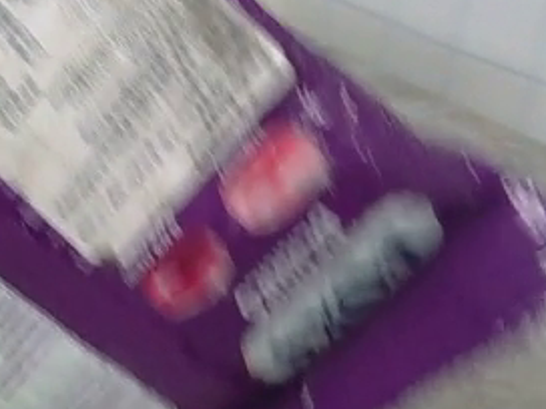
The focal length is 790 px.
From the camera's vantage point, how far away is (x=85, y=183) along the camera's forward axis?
139 millimetres

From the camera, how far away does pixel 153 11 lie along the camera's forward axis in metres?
0.127

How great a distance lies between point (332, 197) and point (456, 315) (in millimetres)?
29

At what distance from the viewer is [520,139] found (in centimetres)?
66.2

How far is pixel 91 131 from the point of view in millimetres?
136

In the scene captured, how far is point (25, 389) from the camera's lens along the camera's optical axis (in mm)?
161

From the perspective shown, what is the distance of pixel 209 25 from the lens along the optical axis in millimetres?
125

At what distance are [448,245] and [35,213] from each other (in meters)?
0.074

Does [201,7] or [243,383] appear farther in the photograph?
[243,383]

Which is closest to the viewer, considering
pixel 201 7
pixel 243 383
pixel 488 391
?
pixel 201 7

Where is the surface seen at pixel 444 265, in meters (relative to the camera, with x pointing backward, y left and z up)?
(-0.137, -0.029, -0.011)

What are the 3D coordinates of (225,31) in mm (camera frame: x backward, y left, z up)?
(-125, 8, 27)

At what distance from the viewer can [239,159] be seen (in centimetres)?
13.3

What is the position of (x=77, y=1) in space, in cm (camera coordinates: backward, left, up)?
(-12.8, 3.2, 3.4)

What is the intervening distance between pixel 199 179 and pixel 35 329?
0.050 m

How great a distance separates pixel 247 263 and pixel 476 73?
60.6cm

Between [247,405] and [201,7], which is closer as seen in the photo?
[201,7]

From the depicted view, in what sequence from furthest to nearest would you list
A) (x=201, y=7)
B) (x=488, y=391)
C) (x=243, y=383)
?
(x=488, y=391)
(x=243, y=383)
(x=201, y=7)

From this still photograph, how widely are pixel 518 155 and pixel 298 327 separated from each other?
0.529 meters

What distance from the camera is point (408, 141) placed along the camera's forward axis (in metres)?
0.130

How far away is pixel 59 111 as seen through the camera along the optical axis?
136 mm

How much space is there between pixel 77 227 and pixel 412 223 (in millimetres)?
60

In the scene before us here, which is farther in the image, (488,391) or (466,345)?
(488,391)
